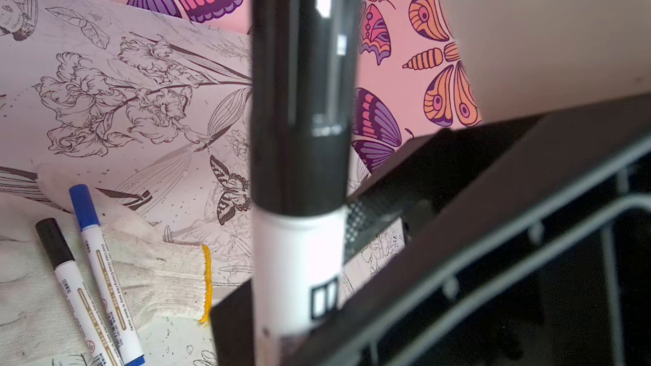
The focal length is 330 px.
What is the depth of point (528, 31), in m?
0.084
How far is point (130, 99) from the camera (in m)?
0.375
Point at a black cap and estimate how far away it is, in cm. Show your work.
Location: (48, 229)
Edges: (43, 219), (63, 263)
Size in the image = sqrt((63 - 43)^2 + (263 - 219)^2) = 48 px
True size: about 3.4 cm
Distance = focal length * true size / size in the image = 330 * 3.4 / 48 = 23.4 cm
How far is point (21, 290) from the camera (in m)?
0.220
